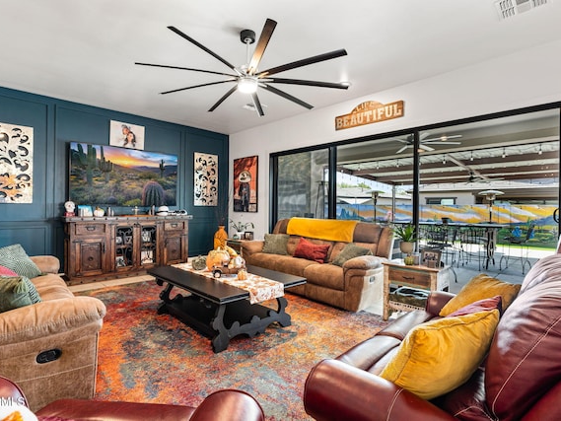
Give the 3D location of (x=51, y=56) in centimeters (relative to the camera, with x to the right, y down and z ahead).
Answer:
(-260, -174, 340)

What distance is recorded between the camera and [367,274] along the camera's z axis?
349cm

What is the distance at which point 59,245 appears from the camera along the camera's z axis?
4899mm

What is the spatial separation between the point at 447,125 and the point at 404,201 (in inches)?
43.5

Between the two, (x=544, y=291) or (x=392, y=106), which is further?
(x=392, y=106)

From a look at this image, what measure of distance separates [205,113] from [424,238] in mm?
4153

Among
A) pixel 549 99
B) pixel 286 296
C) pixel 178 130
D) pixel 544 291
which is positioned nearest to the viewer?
pixel 544 291

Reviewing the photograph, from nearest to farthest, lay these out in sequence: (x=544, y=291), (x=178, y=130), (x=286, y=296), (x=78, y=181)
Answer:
(x=544, y=291)
(x=286, y=296)
(x=78, y=181)
(x=178, y=130)

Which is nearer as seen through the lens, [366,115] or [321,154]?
[366,115]

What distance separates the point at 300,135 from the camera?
5.54 m

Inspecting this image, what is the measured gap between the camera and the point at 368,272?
3.50 meters

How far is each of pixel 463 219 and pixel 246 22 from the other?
3358 mm

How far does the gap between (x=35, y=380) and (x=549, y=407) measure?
7.44 ft

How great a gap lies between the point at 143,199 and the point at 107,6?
12.1 ft

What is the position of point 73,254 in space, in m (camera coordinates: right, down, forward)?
(-3.14, 0.67, 4.54)

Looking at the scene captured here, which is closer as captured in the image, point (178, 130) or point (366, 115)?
point (366, 115)

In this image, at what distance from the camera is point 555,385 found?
846mm

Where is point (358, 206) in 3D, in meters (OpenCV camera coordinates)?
(1.27, -0.06, 5.09)

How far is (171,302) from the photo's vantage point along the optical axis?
11.0ft

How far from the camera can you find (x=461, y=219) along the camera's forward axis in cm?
394

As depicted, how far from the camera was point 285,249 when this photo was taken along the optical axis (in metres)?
4.99

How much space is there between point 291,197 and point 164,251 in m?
2.60

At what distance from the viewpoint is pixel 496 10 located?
2638 millimetres
